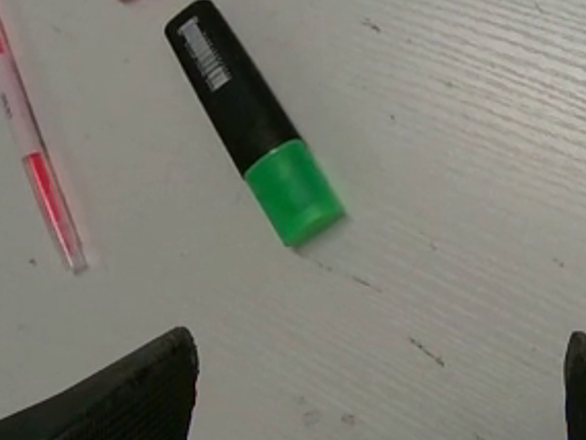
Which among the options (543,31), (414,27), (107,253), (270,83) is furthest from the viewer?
(107,253)

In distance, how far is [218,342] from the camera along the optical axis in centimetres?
32.5

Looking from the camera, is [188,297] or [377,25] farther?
[188,297]

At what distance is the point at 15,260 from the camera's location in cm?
36.8

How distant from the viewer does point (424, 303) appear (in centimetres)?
29.2

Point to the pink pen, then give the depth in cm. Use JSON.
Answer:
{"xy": [23, 107], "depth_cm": 37.0}

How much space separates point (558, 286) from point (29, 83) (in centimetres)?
24.3

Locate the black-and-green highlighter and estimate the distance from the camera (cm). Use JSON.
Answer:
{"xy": [255, 122], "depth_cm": 31.0}

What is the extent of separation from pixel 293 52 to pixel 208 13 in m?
0.036

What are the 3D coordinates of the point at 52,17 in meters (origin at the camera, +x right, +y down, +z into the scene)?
(-0.102, -0.087, 0.371)

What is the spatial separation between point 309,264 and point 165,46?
111 millimetres

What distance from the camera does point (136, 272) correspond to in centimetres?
34.3

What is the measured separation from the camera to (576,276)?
0.888 ft

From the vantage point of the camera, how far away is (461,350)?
0.936 feet

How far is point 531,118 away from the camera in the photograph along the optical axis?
0.282m

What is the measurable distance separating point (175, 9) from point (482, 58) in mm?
131

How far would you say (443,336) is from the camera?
288 mm

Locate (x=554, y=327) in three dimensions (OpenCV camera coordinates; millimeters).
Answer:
(92, 38, 272)

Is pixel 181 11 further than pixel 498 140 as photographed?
Yes
